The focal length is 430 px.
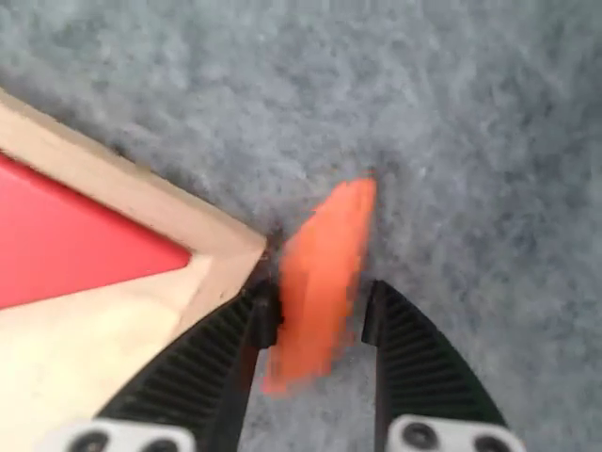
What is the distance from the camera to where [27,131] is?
10.1 centimetres

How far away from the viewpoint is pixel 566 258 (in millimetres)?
139

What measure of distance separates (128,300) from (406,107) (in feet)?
0.313

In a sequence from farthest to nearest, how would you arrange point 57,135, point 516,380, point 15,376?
point 516,380 > point 15,376 > point 57,135

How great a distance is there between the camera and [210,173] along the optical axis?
0.379 ft

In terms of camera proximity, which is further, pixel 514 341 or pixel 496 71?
pixel 514 341

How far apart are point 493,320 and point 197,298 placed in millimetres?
97

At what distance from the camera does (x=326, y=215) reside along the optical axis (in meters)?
0.121

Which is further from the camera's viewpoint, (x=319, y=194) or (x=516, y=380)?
(x=516, y=380)

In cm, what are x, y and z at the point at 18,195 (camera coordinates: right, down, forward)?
(-6.6, -0.6, 10.2)

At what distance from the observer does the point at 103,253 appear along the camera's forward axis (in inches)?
4.29

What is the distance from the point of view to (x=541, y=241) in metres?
0.136

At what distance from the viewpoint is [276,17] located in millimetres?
106

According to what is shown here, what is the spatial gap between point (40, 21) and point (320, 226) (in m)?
0.085

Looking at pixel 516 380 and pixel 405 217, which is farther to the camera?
pixel 516 380

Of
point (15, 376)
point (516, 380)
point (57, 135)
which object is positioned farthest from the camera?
point (516, 380)

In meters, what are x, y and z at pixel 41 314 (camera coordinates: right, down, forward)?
(-0.072, 0.027, 0.122)

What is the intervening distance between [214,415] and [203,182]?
6.1cm

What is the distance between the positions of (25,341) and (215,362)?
6.9cm

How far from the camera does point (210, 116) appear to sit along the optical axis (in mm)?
111

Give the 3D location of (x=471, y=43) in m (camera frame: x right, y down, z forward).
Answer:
(0.047, -0.047, 0.114)

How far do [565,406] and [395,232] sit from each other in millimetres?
102

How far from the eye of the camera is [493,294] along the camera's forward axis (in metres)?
0.140
